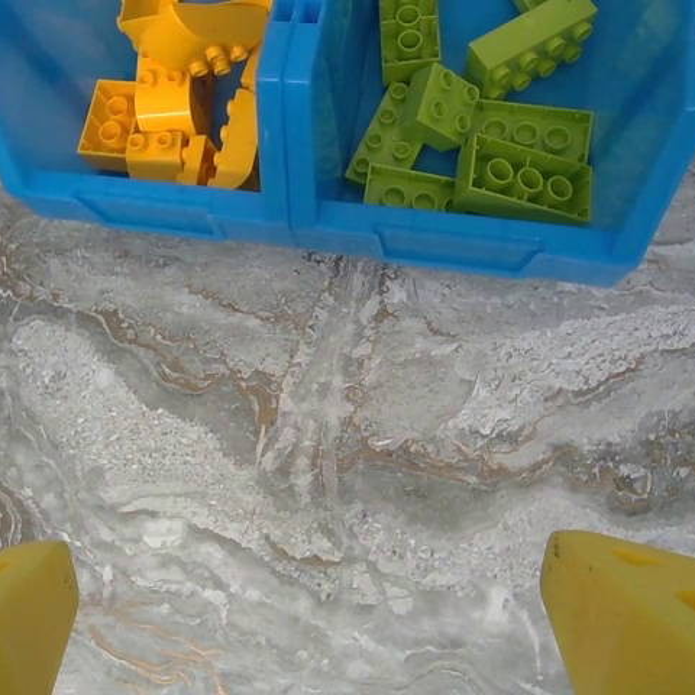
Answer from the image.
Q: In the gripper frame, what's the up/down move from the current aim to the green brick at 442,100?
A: 6.4 centimetres up
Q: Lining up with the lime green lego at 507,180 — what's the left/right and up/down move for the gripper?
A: 9.9 centimetres right, then 3.0 centimetres up
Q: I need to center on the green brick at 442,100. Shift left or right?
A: Right
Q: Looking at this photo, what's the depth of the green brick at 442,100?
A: ~28.6 centimetres
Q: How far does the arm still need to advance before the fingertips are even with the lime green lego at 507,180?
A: ~20.9 centimetres
